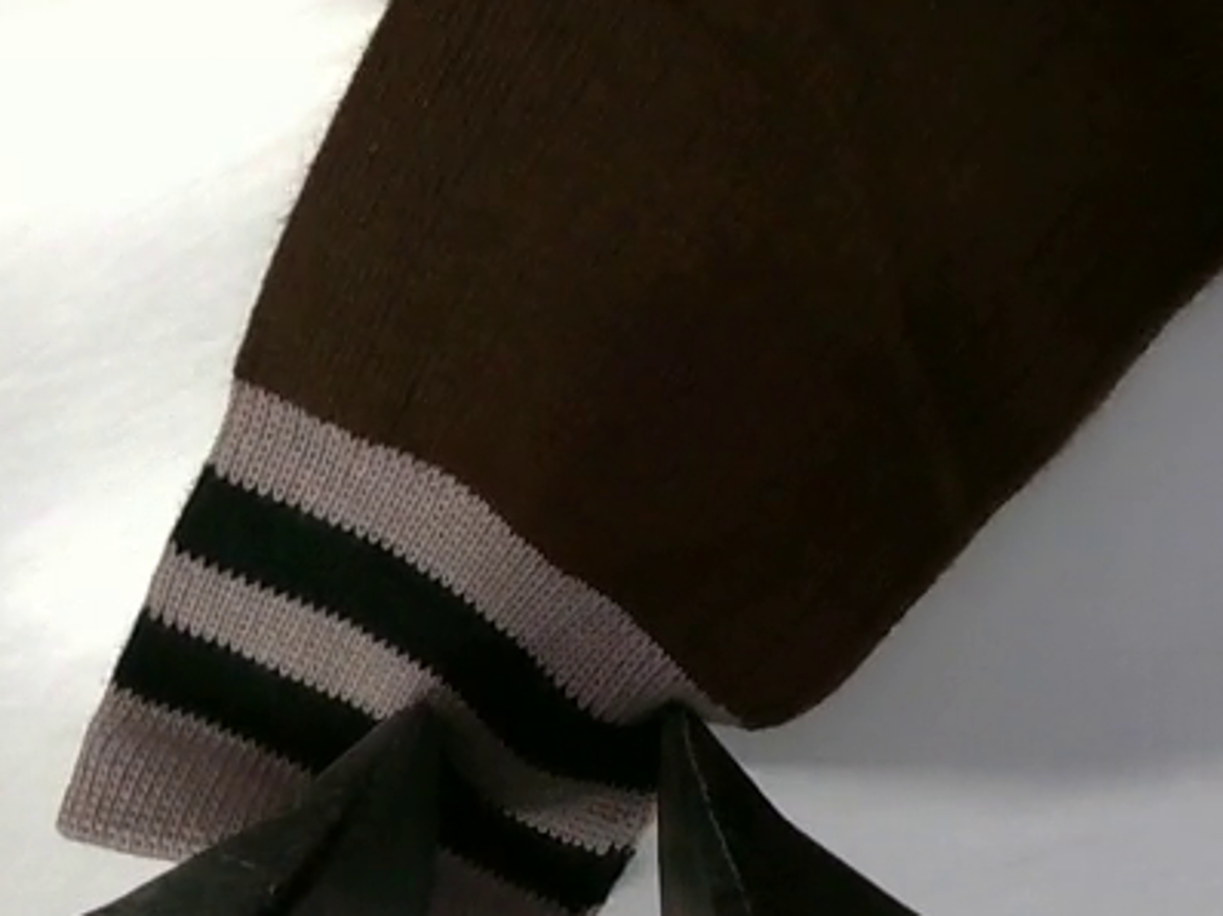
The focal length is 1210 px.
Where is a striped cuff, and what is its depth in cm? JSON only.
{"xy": [339, 585], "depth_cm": 13.8}
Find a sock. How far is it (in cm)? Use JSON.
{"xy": [751, 201], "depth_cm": 12.2}
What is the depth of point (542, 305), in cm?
12.6
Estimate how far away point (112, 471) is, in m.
0.144
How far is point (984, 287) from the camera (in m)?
0.124
